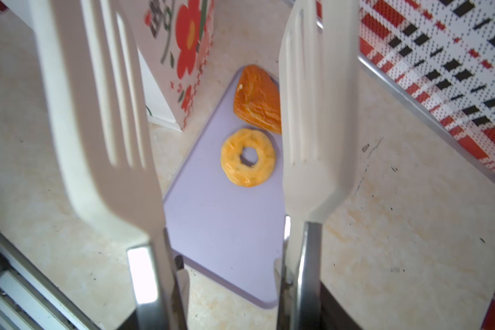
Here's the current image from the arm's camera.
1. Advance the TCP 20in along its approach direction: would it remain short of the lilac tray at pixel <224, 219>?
no
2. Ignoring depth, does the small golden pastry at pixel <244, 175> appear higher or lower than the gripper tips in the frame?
higher
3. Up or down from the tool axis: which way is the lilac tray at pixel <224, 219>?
down
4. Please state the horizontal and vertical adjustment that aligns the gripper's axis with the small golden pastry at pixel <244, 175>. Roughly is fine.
right 1in and down 3in
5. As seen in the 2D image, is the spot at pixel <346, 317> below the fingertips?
yes
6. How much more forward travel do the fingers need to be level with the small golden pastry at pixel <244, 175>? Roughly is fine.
~9in
